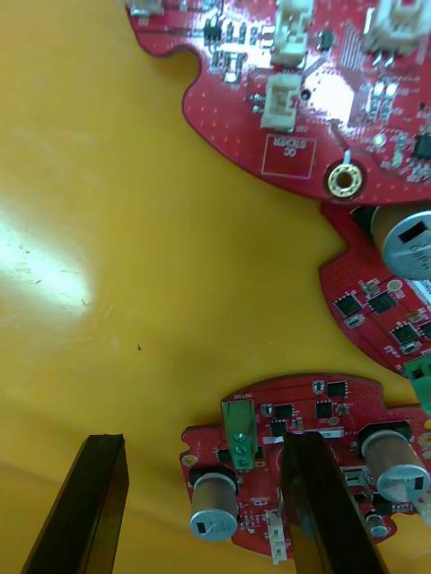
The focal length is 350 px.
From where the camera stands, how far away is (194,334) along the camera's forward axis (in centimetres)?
10.9

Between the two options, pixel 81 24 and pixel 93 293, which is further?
pixel 93 293

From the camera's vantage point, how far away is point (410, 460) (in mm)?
107

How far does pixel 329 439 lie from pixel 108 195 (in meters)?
0.110

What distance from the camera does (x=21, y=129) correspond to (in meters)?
0.081

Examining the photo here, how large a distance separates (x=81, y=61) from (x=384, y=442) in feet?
0.449

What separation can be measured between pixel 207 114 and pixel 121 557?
0.682 feet

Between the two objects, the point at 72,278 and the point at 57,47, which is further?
the point at 72,278

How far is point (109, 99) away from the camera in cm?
7.7

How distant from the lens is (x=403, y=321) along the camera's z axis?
0.328 feet

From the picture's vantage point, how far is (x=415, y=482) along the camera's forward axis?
107 mm

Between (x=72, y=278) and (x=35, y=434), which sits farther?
(x=35, y=434)

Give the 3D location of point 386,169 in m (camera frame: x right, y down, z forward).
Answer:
(0.034, -0.021, 0.067)

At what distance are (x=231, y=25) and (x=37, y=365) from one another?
11.1 centimetres

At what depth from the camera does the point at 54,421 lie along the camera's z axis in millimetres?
131

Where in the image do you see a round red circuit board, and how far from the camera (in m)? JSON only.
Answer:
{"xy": [310, 399], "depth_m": 0.118}

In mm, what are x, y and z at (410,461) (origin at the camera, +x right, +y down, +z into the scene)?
(62, 56, 106)

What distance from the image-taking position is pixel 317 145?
67 mm
